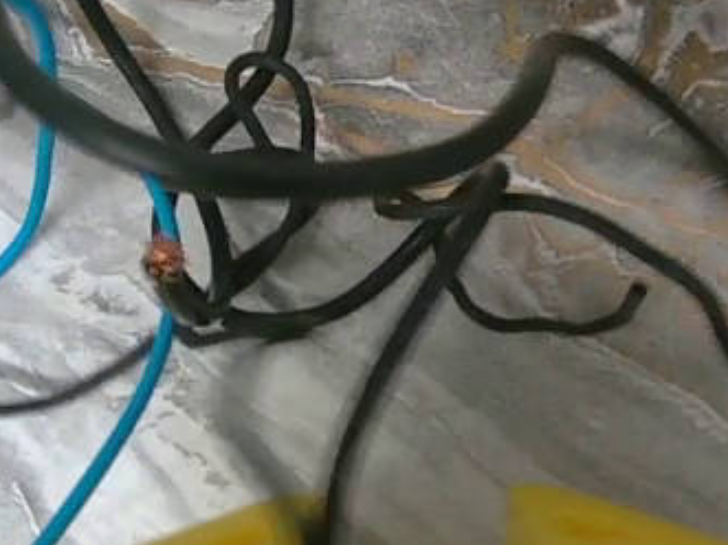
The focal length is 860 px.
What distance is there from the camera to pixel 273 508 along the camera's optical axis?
9.0 cm

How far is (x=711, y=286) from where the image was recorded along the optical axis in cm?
10.1

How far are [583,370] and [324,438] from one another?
0.108ft

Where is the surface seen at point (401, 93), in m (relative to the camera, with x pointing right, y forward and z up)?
(0.005, 0.111, 0.024)

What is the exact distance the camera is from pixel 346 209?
111mm

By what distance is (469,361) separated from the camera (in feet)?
0.35

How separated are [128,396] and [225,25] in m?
0.05

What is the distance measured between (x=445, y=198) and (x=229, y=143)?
0.100 feet

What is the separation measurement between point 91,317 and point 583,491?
67 millimetres

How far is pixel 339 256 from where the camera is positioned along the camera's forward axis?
0.364 ft

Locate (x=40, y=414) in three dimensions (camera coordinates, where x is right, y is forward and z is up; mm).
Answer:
(-43, 117, -19)

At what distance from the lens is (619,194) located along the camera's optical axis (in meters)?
0.10

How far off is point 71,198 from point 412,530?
0.06 metres

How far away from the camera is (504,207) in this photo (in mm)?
107

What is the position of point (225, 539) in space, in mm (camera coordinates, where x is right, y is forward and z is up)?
(-13, 83, -25)

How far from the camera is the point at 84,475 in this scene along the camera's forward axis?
4.52 inches

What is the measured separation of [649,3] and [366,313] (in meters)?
0.05

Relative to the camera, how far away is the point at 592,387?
0.10 meters
